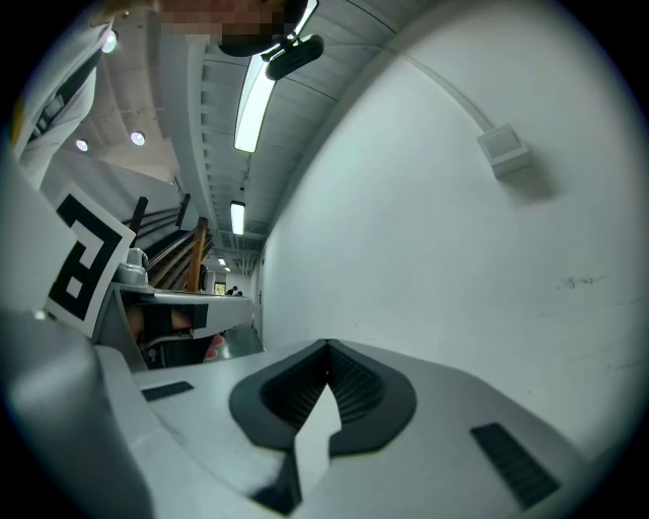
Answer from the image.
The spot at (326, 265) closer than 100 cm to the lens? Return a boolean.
True
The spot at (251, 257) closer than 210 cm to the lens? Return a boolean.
False
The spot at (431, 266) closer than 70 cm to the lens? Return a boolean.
True
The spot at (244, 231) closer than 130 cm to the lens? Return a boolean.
False
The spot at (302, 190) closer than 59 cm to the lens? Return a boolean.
False
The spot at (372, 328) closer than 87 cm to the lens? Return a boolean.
True
